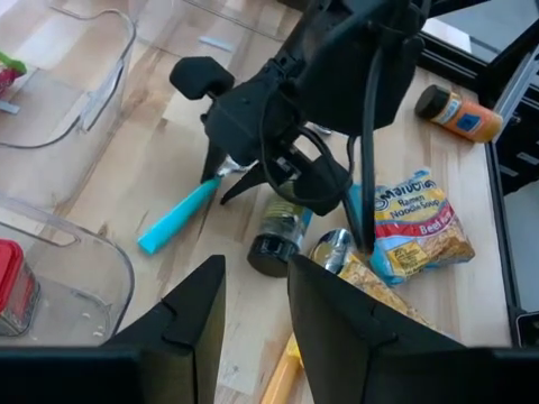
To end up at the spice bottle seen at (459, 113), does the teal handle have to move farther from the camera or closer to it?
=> Farther.
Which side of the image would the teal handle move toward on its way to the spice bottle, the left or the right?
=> Right.
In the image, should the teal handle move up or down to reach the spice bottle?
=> Up.
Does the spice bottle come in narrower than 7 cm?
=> Yes.
